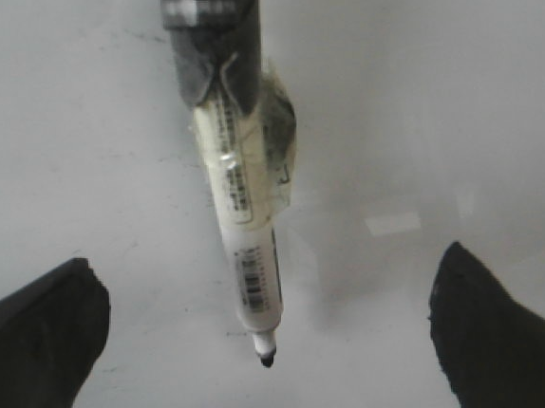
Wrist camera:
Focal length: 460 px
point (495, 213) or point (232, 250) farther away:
Point (495, 213)
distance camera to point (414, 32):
13.1 cm
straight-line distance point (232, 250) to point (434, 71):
7.9 cm
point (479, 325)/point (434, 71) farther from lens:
Point (434, 71)
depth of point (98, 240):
14.8 cm
